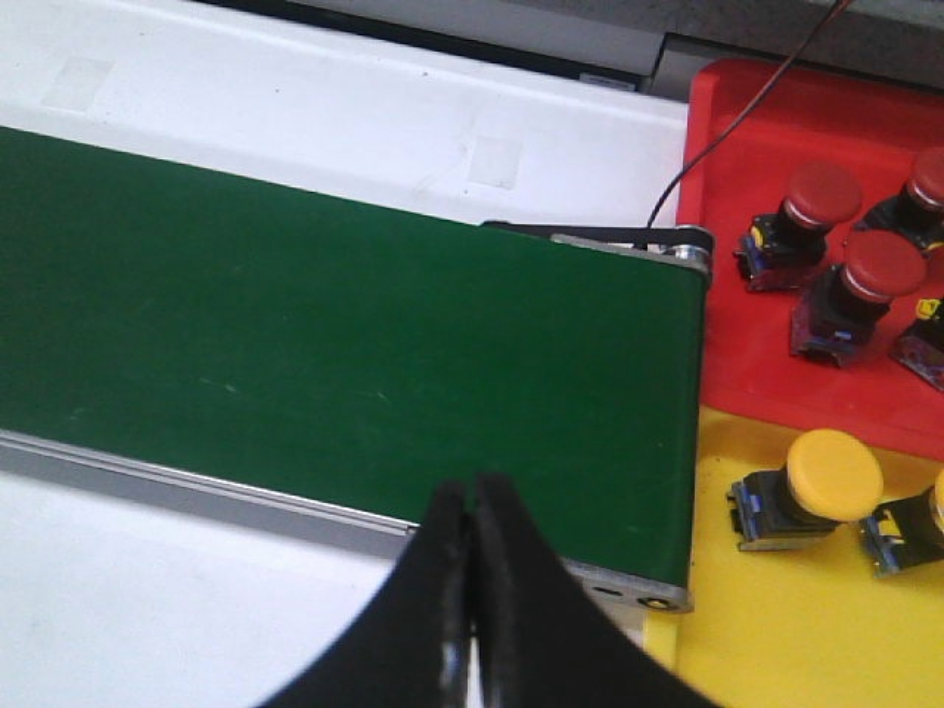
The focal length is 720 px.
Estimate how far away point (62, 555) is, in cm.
33.8
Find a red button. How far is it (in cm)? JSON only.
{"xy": [823, 192], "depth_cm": 36.4}
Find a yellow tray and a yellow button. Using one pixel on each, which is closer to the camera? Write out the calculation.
Yellow tray: pixel (788, 627), depth ~ 33.8 cm
Yellow button: pixel (834, 472), depth ~ 29.4 cm
Compare the depths: 29.4 < 33.8
Answer: yellow button
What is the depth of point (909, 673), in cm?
33.1
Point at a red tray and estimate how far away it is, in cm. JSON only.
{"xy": [866, 126], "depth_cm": 47.2}
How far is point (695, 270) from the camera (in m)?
0.350
